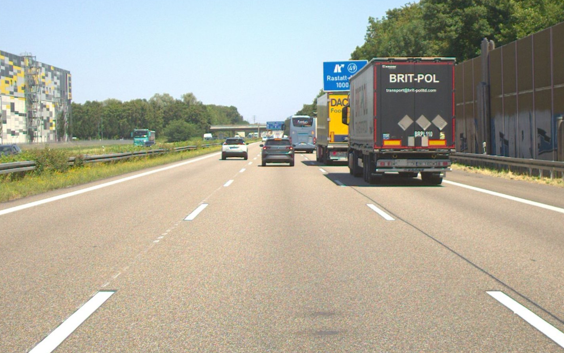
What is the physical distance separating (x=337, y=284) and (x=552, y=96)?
147ft

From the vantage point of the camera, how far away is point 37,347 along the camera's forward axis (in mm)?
9936

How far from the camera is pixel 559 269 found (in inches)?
623

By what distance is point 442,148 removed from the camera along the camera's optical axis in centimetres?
4081

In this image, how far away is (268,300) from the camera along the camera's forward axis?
12805 millimetres

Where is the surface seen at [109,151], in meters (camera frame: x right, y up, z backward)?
(-8.18, 1.19, -63.93)

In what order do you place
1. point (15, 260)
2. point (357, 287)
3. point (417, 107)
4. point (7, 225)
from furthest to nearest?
1. point (417, 107)
2. point (7, 225)
3. point (15, 260)
4. point (357, 287)

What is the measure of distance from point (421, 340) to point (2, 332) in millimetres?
3325

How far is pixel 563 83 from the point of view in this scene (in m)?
54.5

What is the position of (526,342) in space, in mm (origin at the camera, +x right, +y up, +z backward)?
(1842, -1237, -10184)

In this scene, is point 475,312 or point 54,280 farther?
point 54,280

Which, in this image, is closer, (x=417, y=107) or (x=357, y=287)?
(x=357, y=287)

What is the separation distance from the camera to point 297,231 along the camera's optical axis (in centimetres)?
2229

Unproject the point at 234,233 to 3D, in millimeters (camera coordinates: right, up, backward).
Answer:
(-766, -911, -21696)

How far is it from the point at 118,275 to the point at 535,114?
48.2 metres

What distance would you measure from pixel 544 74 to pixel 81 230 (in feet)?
129

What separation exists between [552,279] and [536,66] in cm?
4733

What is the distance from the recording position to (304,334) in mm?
10605

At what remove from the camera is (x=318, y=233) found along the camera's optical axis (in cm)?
2168

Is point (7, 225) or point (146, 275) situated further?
point (7, 225)

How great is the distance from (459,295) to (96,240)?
846cm

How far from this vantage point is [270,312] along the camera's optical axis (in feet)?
39.2

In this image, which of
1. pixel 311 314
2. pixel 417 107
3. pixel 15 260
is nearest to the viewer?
pixel 311 314
